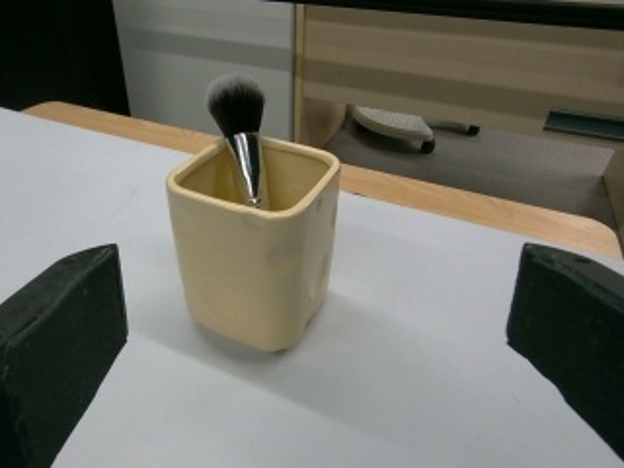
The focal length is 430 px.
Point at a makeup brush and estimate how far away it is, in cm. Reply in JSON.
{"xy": [233, 92], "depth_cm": 24.4}
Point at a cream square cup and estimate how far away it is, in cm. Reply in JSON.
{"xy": [254, 252], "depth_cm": 21.2}
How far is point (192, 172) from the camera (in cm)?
24.2
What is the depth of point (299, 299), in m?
0.240
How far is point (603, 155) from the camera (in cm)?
188.2
